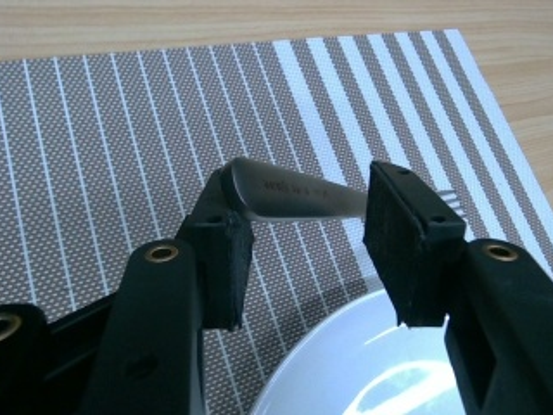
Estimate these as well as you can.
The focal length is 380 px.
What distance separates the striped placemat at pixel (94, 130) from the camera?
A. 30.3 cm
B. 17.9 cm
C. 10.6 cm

B

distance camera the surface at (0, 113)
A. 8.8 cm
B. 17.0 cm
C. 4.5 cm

B

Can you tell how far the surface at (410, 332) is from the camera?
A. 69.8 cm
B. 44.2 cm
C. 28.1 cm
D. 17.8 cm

D

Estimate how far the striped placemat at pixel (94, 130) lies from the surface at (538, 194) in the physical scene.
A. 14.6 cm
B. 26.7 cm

B

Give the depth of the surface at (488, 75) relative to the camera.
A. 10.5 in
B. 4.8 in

A

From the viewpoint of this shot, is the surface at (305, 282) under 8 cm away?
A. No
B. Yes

A

